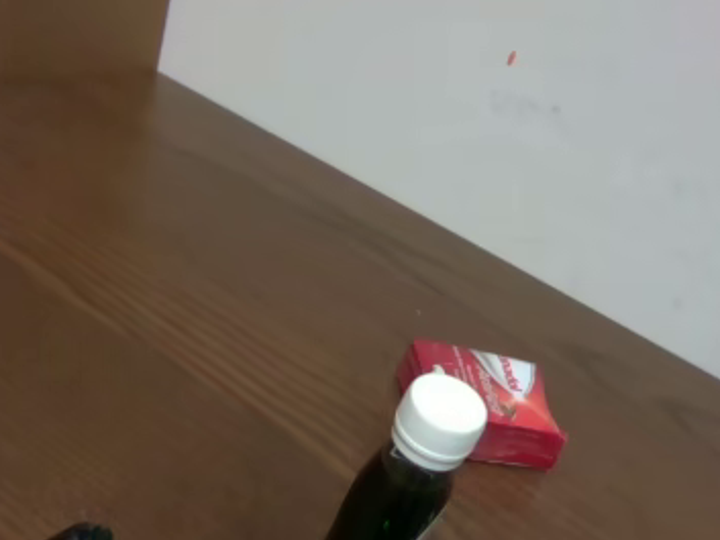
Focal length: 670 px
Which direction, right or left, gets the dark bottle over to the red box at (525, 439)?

right

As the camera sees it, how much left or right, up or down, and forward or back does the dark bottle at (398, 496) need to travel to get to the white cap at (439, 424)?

right 1.4 cm, up 2.7 cm, back 1.2 cm

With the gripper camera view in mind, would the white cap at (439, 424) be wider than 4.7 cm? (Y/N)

N

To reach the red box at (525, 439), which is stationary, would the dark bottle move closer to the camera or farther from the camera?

farther

